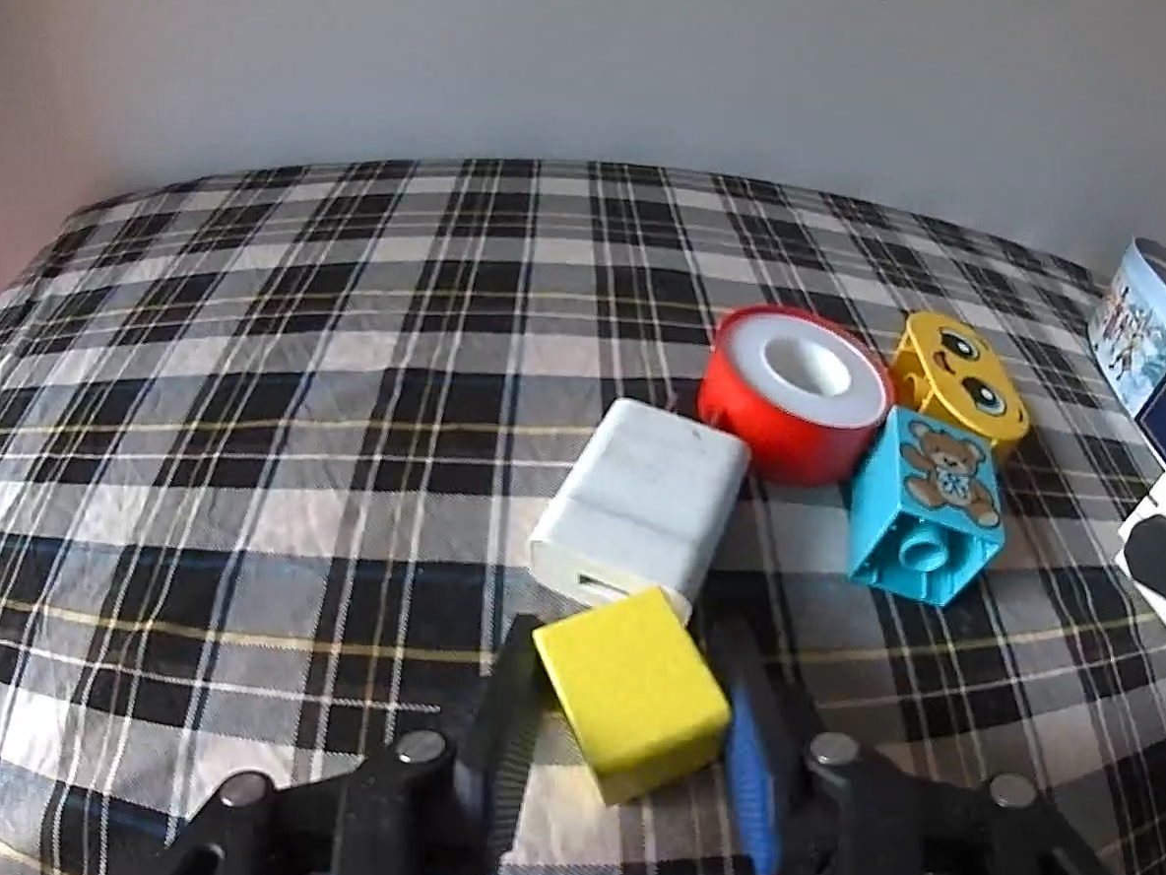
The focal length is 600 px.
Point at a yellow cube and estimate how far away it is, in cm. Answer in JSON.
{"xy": [642, 702], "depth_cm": 9.5}
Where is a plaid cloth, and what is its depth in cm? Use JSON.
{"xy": [210, 509], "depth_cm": 13.5}
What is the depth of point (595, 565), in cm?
11.9
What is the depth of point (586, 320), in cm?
20.3
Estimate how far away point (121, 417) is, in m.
0.149
